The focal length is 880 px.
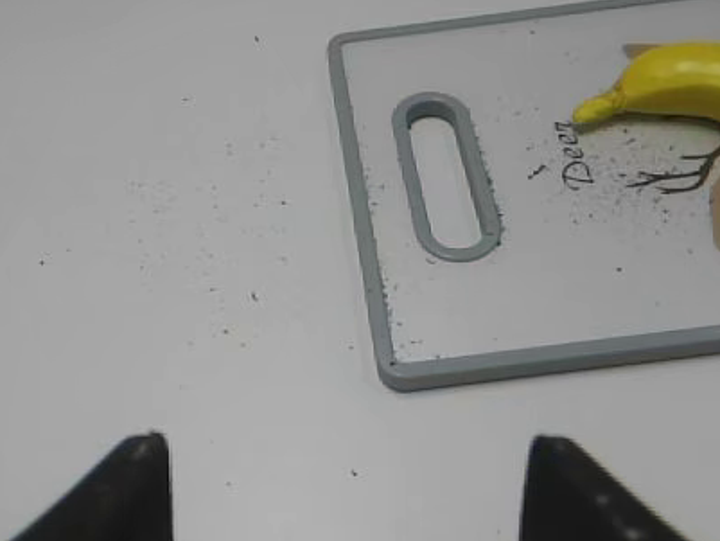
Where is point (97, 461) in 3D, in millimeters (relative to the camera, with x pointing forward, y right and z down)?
(361, -108, 78)

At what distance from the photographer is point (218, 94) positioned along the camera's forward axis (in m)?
0.485

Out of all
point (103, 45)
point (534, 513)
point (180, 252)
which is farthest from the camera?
point (103, 45)

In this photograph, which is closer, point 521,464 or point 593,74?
point 521,464

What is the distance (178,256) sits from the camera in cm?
42.0

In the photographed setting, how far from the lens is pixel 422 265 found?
405 mm

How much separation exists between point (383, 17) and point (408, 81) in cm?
6.3

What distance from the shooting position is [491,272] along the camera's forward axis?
40.0 centimetres

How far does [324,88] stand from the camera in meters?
0.485

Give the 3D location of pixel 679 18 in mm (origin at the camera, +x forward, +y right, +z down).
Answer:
(499, 177, -140)

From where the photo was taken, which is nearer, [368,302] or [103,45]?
[368,302]

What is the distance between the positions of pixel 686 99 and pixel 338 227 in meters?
0.181

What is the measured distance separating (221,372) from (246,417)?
2.5 centimetres

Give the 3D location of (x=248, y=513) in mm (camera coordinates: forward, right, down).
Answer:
(345, -44, 95)

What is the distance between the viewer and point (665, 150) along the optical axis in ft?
1.441

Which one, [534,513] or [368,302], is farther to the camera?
[368,302]

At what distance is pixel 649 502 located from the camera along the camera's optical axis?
343mm

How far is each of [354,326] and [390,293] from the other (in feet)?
0.072

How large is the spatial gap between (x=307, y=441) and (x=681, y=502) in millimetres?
146

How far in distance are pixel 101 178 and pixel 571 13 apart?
0.277 metres

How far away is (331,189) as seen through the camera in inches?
17.39

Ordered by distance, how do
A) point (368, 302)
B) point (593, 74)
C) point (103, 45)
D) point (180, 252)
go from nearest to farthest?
point (368, 302) → point (180, 252) → point (593, 74) → point (103, 45)

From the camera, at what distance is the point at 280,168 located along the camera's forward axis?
45.1 cm
